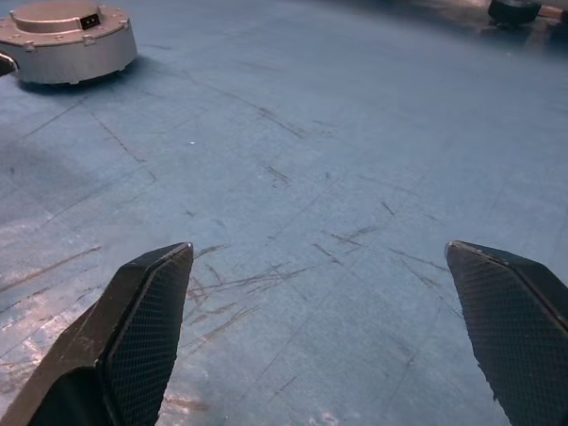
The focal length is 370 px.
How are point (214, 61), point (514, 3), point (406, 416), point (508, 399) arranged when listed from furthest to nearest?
point (514, 3) → point (214, 61) → point (406, 416) → point (508, 399)

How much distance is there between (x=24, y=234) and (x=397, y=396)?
0.170 meters

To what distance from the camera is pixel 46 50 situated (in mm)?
253

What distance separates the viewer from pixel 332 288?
0.490 ft

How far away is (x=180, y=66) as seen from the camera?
12.24 inches

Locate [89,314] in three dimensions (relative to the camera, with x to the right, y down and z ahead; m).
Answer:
(-0.035, 0.018, 0.066)

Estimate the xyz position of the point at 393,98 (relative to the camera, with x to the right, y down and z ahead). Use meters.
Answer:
(0.081, -0.085, 0.277)

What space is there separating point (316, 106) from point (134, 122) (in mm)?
124

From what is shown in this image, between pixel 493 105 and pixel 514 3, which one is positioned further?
pixel 514 3

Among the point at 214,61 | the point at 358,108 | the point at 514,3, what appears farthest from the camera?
the point at 514,3

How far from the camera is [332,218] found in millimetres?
180

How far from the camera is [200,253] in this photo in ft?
0.529

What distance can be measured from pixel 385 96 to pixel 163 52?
0.661 feet

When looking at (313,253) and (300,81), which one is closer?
(313,253)

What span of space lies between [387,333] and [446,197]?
0.300 feet

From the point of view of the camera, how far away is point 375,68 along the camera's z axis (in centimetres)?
31.8

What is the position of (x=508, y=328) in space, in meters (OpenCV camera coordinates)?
(0.046, 0.024, 0.076)

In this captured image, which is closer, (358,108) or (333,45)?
(358,108)

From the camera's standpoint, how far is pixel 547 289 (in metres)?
0.068

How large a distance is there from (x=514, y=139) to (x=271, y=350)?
212mm

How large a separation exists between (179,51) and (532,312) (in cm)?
34.5

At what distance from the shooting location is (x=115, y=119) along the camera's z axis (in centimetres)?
24.5

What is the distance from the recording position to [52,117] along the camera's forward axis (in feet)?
0.806
